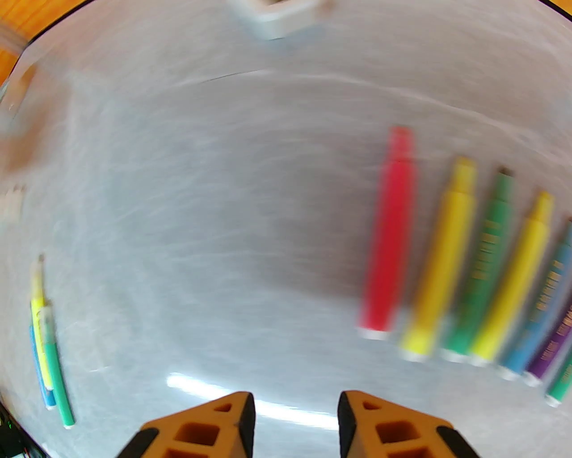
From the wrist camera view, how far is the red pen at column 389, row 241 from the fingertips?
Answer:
0.096 m
